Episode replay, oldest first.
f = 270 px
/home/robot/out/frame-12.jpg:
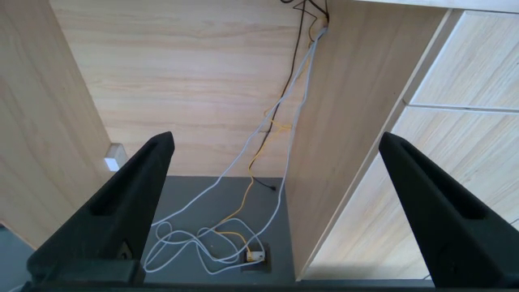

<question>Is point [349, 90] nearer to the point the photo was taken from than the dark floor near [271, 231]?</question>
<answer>yes</answer>
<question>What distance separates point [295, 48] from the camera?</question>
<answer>31.6 inches</answer>
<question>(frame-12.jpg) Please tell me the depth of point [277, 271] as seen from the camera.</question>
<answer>39.2 inches</answer>
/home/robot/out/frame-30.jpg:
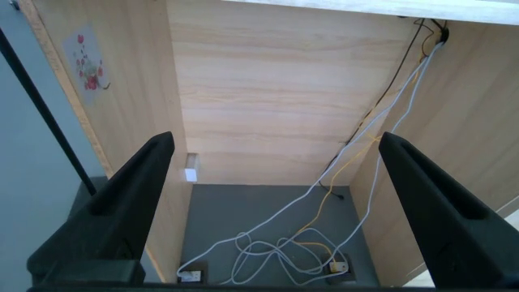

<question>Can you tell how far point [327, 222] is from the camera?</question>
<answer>44.3 inches</answer>
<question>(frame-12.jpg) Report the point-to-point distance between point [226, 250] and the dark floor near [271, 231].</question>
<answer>7.5 inches</answer>
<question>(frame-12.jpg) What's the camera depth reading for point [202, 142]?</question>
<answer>42.4 inches</answer>
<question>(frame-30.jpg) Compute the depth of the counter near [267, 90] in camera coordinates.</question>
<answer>33.7 inches</answer>
